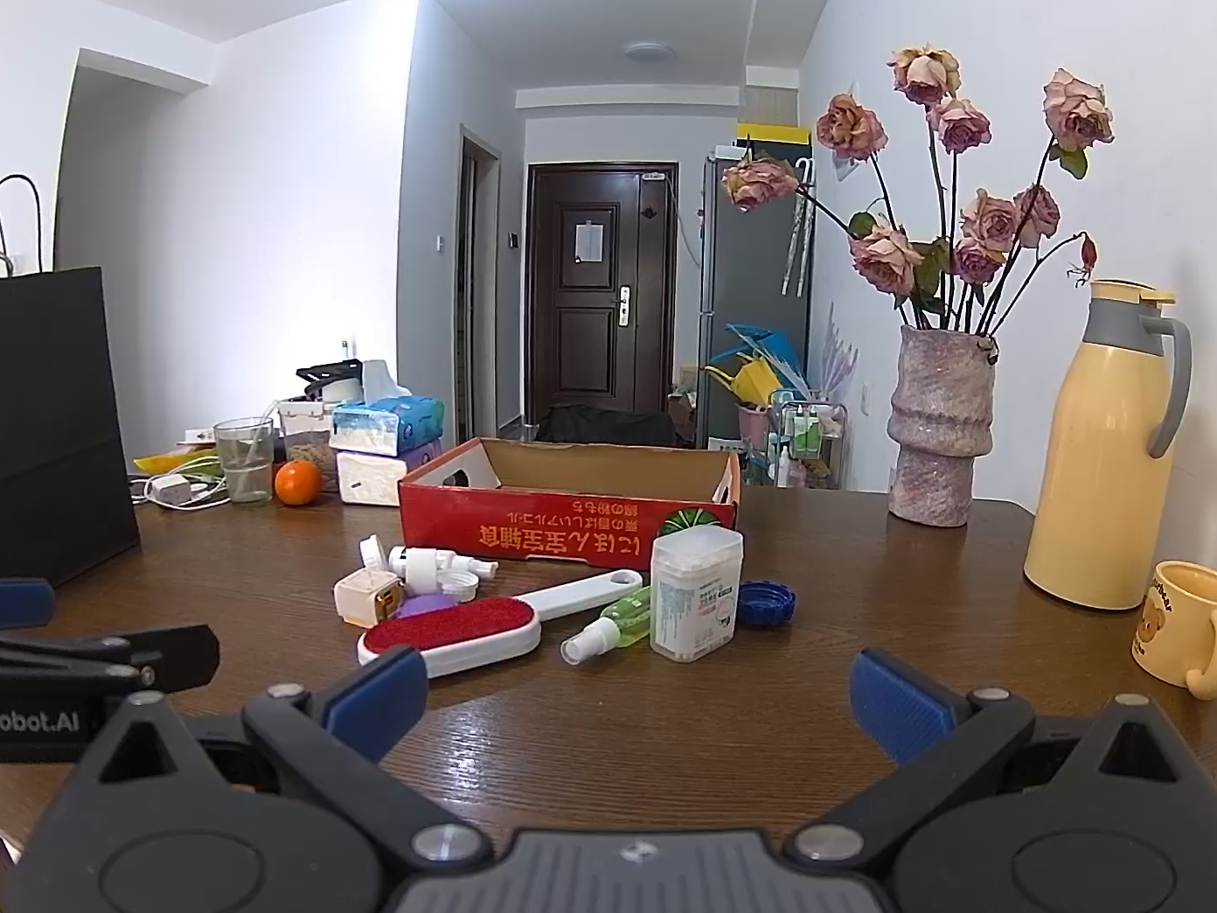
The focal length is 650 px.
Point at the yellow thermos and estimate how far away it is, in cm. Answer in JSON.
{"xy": [1103, 445], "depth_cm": 48.8}
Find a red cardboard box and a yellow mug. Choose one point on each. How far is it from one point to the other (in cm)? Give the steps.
Red cardboard box: pixel (570, 537), depth ≈ 59.9 cm
Yellow mug: pixel (1191, 629), depth ≈ 36.1 cm
Offset in the image plane ≈ 49.5 cm
Depth offset = 59.9 − 36.1 = 23.8 cm
Distance = √(offset in the image plane² + depth offset²) = √(49.5² + 23.8²) = 54.9 cm
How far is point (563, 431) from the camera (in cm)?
211.5
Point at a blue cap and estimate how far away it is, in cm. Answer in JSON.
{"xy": [767, 602], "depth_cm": 50.6}
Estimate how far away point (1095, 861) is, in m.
0.04
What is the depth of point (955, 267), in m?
0.63
